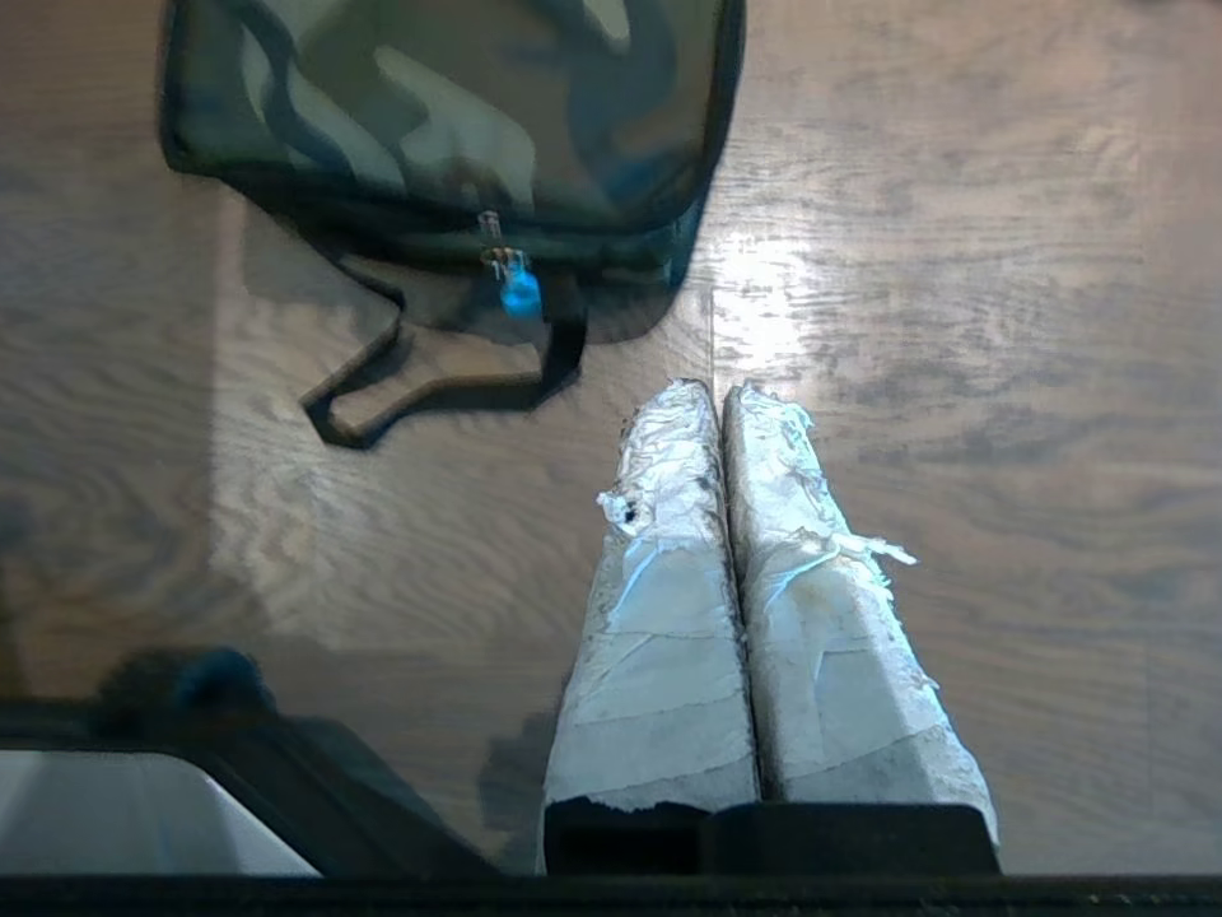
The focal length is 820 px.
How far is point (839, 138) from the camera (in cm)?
61.2
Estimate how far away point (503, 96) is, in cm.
44.6
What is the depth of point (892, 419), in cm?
60.1
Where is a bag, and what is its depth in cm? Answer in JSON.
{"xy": [453, 131], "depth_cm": 44.5}
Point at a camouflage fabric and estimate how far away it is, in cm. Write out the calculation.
Position in the image: (516, 106)
Endpoints: (164, 113), (724, 113)
Apparent size = 724 − 164 = 560 px
Actual size ≈ 31.2 cm
Distance from the camera = focal length × actual size ÷ apparent size = 820 × 31.2 ÷ 560 = 45.7 cm
